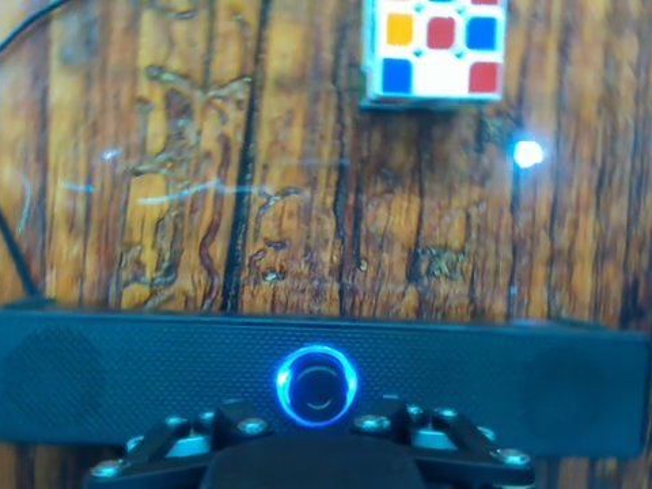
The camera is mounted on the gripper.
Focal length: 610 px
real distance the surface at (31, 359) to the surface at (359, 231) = 170 mm
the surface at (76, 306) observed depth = 308 mm
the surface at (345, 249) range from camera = 334 mm
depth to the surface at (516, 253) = 340 mm
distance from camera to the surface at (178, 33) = 315 mm
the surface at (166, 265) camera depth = 328 mm
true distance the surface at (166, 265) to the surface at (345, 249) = 97 mm
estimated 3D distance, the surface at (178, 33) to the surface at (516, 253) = 215 mm
